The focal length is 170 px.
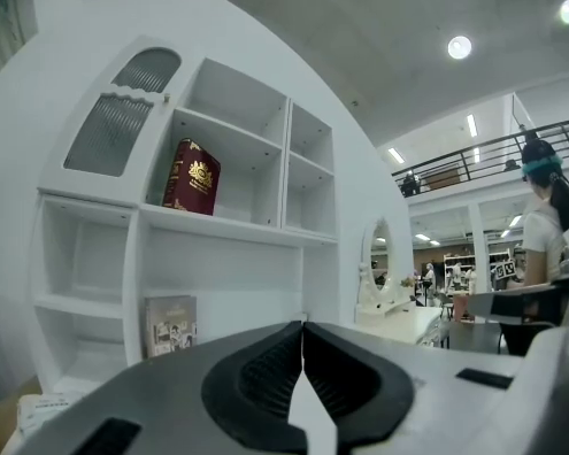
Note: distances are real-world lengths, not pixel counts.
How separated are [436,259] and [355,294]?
6.546m

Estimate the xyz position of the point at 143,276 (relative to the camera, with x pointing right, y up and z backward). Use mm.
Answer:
(-490, -160, -505)

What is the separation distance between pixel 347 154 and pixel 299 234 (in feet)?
3.764

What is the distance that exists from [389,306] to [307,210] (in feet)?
3.517

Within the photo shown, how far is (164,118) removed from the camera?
41.3 cm

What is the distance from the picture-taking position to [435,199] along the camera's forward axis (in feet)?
10.648

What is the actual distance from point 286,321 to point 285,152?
785 millimetres

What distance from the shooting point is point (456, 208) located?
9.547 ft

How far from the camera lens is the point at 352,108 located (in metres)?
4.458

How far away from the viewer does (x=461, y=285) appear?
13.188 ft

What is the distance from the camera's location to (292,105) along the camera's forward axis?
0.741 metres

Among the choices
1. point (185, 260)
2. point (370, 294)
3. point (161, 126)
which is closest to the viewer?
point (161, 126)

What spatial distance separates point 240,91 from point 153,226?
68.8cm

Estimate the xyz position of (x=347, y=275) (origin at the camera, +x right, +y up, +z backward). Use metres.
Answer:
(0.438, -0.333, -1.130)

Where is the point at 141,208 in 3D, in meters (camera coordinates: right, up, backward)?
(-0.353, 0.050, -0.371)

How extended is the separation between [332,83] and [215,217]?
5.276 meters

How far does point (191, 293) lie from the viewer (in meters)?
0.612

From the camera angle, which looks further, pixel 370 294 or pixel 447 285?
pixel 447 285

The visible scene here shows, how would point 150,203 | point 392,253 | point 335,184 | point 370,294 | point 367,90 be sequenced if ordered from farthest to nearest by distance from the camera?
point 367,90 > point 392,253 > point 370,294 > point 335,184 > point 150,203

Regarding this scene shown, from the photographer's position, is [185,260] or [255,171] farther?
[255,171]

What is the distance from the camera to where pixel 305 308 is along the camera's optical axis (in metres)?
0.840

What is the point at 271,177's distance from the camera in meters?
0.670
